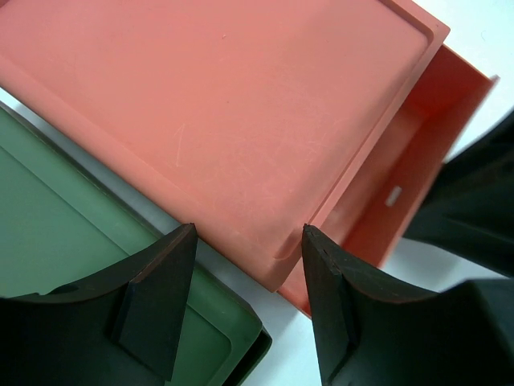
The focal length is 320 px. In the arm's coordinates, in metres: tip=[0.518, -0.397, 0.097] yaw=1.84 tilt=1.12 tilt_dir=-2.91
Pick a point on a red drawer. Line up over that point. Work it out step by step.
Red drawer: pixel (417, 145)
Spot straight below the gripper: (245, 232)
Offset right in the image ≈ 0.130 m
Offset up in the image ≈ 0.071 m
Image right, in the arm's axes = (cos(yaw), sin(yaw)) = (cos(1.84), sin(1.84)) = (-0.266, 0.964)
Image up, in the arm's axes = (-sin(yaw), cos(yaw)) = (-0.964, -0.266)
Move = offset right · image right + offset up · image up = 0.130 · (-0.266, 0.964) + 0.071 · (-0.964, -0.266) = (-0.103, 0.106) m
Goal = tip + move = (0.518, -0.397) + (-0.103, 0.106) = (0.415, -0.291) m
Length of the move = √((-0.103)² + 0.106²) = 0.148 m
Lined up to begin with (within 0.02 m)? 0.148 ≥ 0.02, so no
